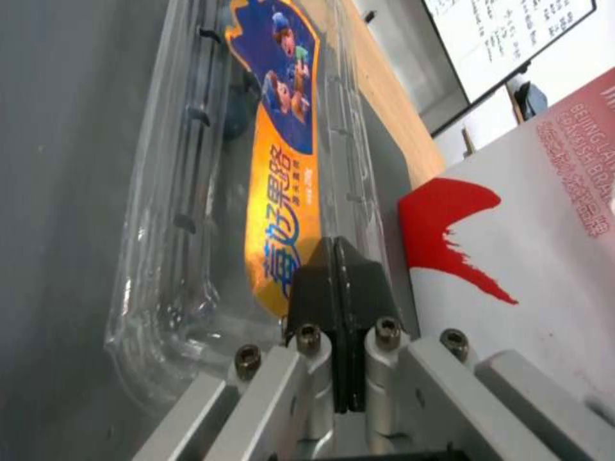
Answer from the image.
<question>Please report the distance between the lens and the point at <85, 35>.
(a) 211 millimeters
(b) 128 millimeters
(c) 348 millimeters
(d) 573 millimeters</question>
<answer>(b)</answer>
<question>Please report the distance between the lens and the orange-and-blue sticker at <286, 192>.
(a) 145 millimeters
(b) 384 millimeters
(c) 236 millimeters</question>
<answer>(a)</answer>
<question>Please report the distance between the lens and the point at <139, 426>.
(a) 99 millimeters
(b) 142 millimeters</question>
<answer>(a)</answer>
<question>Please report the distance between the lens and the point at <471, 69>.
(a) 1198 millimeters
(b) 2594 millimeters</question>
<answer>(b)</answer>
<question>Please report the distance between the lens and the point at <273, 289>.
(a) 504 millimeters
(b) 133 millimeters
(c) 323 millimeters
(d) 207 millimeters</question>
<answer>(b)</answer>
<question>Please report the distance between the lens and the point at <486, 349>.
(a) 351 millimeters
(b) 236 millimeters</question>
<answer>(b)</answer>
